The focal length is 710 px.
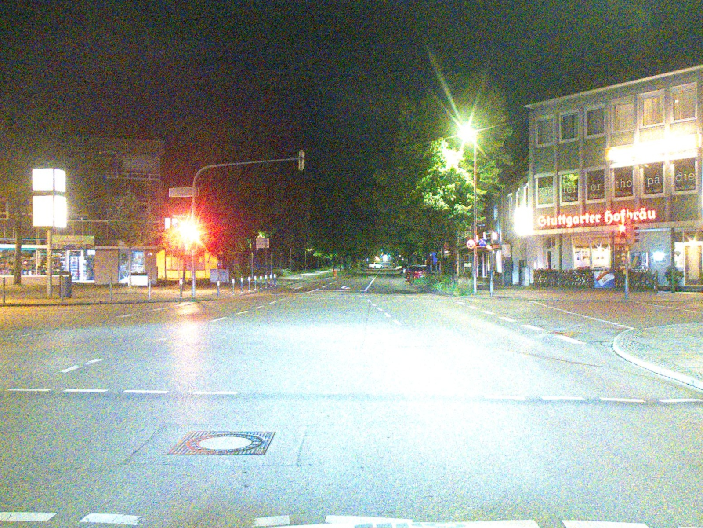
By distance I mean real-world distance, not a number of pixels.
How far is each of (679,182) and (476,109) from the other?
39.6ft

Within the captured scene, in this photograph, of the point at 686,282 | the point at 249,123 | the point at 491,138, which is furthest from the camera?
the point at 249,123

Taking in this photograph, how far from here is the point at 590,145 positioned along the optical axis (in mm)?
37698

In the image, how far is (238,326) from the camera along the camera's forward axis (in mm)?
17226

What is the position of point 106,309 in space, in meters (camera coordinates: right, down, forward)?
(-8.58, 1.52, 25.19)

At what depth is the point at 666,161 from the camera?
3423 centimetres

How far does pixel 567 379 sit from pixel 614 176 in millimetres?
29521

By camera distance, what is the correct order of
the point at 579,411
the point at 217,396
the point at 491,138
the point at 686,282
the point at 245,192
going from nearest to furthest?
the point at 579,411, the point at 217,396, the point at 686,282, the point at 491,138, the point at 245,192

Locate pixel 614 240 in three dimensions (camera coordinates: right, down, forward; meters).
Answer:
(13.80, -1.20, 36.78)

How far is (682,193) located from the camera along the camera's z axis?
3371 cm

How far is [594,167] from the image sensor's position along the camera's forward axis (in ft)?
123

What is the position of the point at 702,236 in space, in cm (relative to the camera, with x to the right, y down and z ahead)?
(1768, -130, 3516)

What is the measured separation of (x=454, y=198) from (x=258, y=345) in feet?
90.7

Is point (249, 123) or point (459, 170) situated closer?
point (459, 170)

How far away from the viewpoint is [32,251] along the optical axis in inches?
2025

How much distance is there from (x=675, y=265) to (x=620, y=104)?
8.41 m

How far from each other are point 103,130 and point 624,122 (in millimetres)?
38565

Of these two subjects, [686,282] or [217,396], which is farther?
[686,282]

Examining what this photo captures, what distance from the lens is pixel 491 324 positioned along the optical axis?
18633 millimetres

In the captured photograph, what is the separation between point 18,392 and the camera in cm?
842

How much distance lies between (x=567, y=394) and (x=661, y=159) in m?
29.5

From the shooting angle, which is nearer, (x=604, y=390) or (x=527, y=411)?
(x=527, y=411)

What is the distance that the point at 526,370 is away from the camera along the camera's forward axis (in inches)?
408
